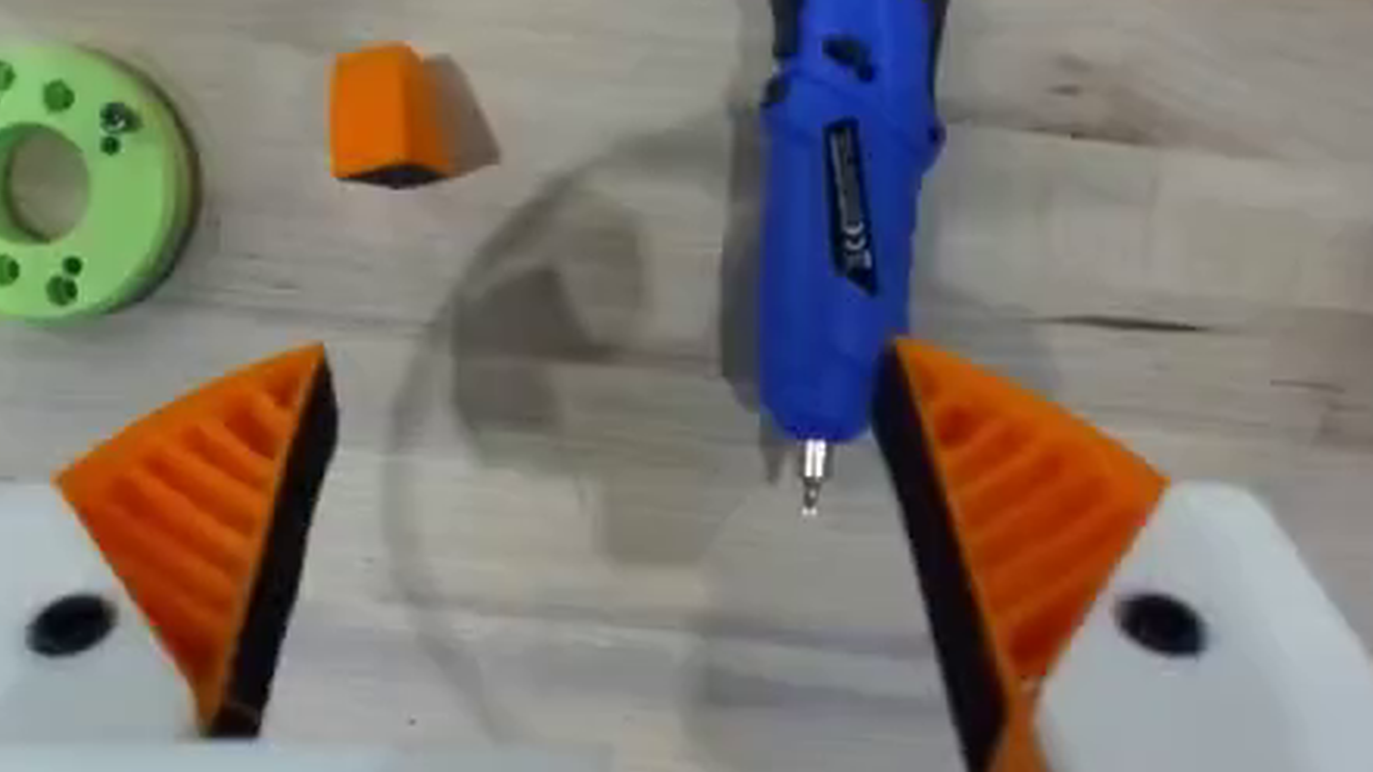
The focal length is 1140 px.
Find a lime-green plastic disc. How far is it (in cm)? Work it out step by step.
Position in the image: (23, 88)
Edges: (45, 45), (45, 319)
Apparent size = 319 − 45 = 274 px
Actual size ≈ 8.5 cm
Depth = focal length × actual size / apparent size = 1140 × 8.5 / 274 = 35.4 cm
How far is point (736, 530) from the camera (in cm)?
38.2
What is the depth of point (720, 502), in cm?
38.1
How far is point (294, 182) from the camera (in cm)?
37.4
